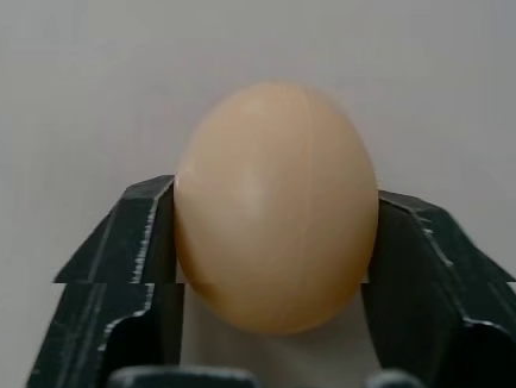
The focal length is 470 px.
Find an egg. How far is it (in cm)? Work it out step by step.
Pixel: (276, 186)
Endpoints: (275, 83), (275, 333)
Size in the image = 333 - 83 = 250 px
Physical size ≈ 4.6 cm
Distance = focal length * physical size / size in the image = 470 * 4.6 / 250 = 8.6 cm
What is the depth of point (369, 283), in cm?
8.6
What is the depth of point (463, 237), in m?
0.070
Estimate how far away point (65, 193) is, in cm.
11.3
